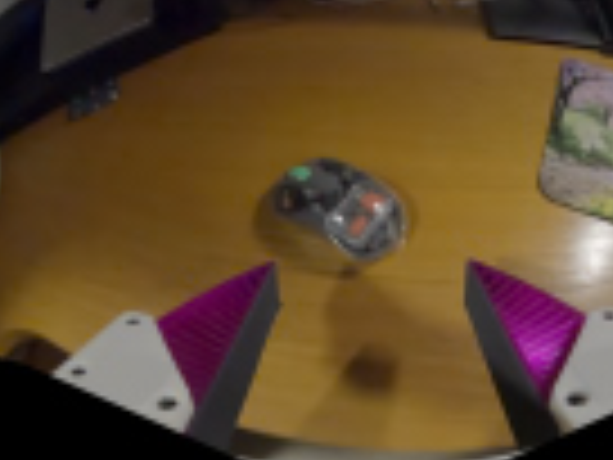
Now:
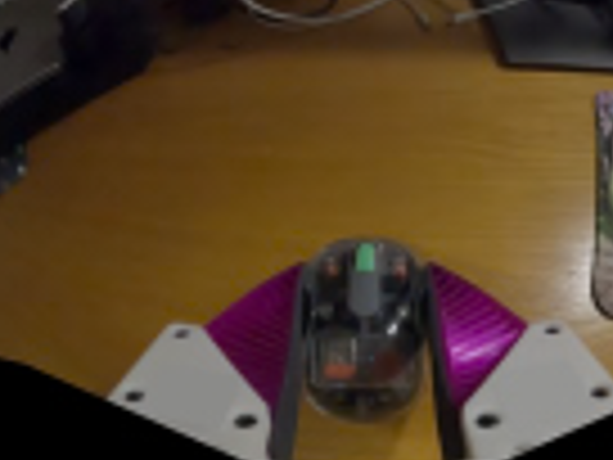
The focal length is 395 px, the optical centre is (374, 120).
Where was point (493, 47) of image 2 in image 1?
[485, 23]
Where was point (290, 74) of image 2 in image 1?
[333, 35]
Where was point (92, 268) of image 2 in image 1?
[180, 152]
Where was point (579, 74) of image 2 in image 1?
[552, 46]
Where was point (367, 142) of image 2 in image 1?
[386, 78]
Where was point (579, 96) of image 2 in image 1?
[549, 61]
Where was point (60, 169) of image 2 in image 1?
[151, 93]
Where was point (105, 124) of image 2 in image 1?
[190, 64]
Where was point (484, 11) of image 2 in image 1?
out of view
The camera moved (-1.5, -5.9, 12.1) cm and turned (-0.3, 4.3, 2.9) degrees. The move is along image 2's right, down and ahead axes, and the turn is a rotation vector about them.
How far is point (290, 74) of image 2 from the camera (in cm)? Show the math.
Match in image 1: (333, 35)
Lens distortion: small
Without the rotation = (333, 35) rotated by (0.3, -4.3, -2.9) degrees = (298, 35)
Disparity in y = 35 − 74 = -39 px
Pixels from centre = 35 − 120 = -85 px
Depth = (focal length × move down − pixels from centre × move ahead) ÷ disparity = (395 × (-5.9) − (-85) × 12.1) ÷ (-39) = (-2330.5 − (-1028.5)) ÷ (-39) = -1302 ÷ (-39) = 33.4 cm
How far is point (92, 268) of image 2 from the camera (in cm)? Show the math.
Match in image 1: (180, 152)
Lens distortion: too large to triangulate
Estimated depth ≈ 19.2 cm
